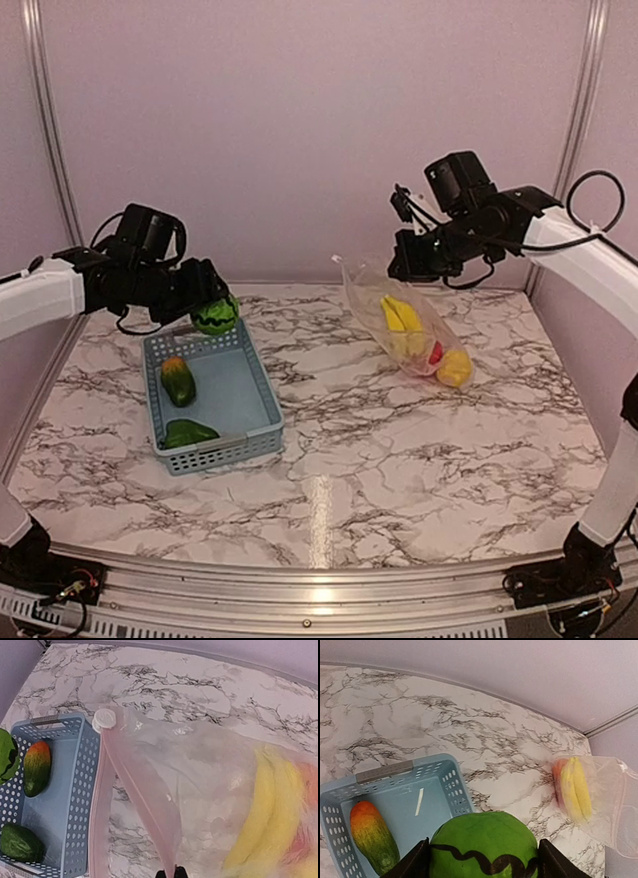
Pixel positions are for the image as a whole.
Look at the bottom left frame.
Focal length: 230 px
When you look at this photo, can you tell me which of the two, the spot at column 242, row 812 or the spot at column 78, row 700, is positioned farther away from the camera that took it?
=> The spot at column 78, row 700 is deeper.
Along the viewing direction, how far away is the zip-top bag at column 215, row 779? In cm, please.
=> I'd estimate 35.6 cm.
Looking at this photo, what's the depth of the spot at column 149, row 868? In cm, please.
=> It's about 34.1 cm away.
What's the spatial distance between the spot at column 242, row 812 and the spot at column 207, row 840? In cm, please.
=> Roughly 6.9 cm in a straight line.
What's the z-distance of the spot at column 142, row 877 from the camera? In cm, please.
=> 34.0 cm, roughly.
Distance of the spot at column 79, row 863 from the lens? In cm, please.
=> It's about 34.3 cm away.
Depth of the spot at column 207, row 840 from the viewer? In cm, please.
=> It's about 33.0 cm away.
